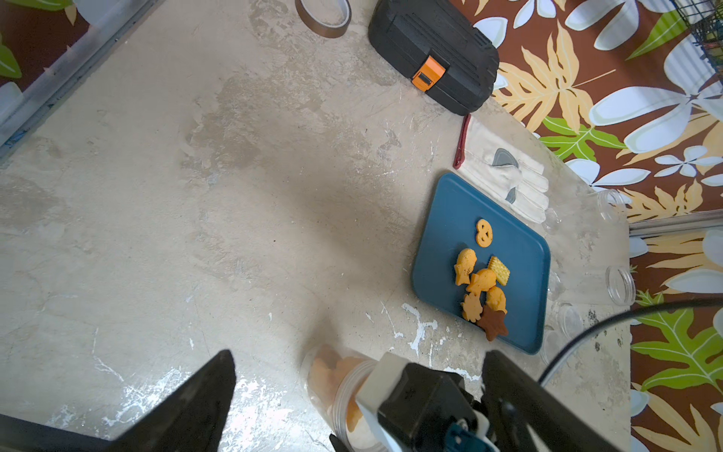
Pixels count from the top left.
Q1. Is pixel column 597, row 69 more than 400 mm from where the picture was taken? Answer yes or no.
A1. Yes

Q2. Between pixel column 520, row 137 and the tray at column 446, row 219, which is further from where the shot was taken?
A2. Pixel column 520, row 137

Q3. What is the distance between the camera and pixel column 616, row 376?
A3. 570 mm

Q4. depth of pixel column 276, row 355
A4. 303 mm

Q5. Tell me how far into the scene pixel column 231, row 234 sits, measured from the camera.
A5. 306 mm

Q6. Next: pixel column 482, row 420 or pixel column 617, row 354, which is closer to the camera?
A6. Pixel column 482, row 420

